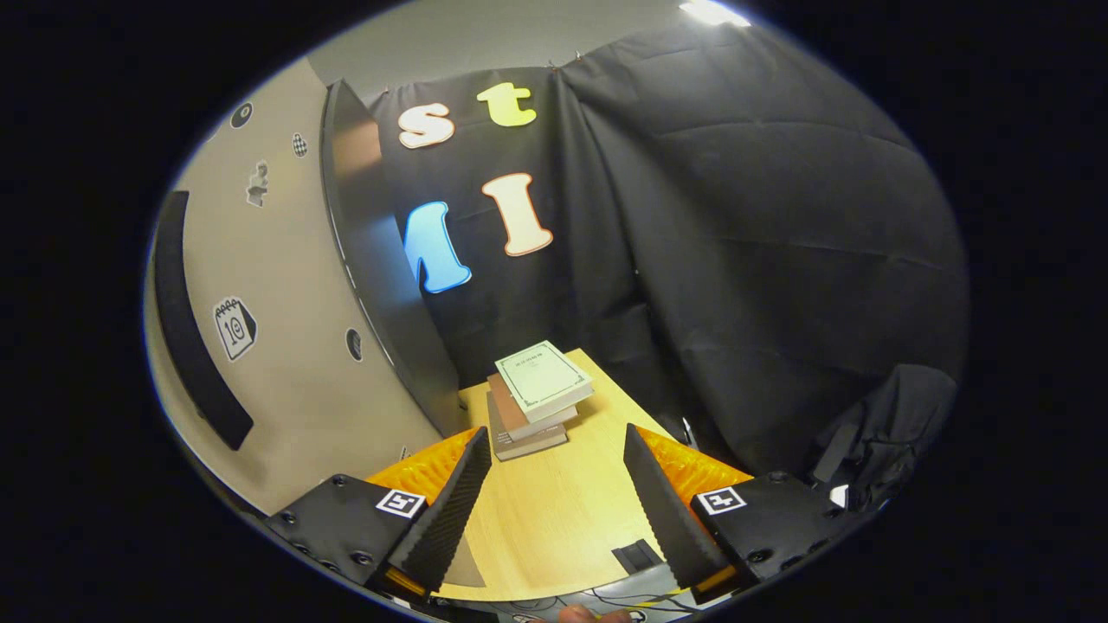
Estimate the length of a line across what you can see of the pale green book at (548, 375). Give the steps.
Real span: about 16.2 cm
Edge pixels: (511, 393), (574, 364)
Span in the image = sqrt((574 - 511)^2 + (393 - 364)^2) = 69 px
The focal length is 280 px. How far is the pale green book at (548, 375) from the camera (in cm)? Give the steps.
Depth = focal length * real span / span in the image = 280 * 16.2 / 69 = 65.7 cm
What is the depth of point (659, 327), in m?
0.837
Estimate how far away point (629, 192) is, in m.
0.736
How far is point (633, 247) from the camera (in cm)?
80.7
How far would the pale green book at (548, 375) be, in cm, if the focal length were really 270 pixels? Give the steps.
Depth = focal length * real span / span in the image = 270 * 16.2 / 69 = 63.4 cm
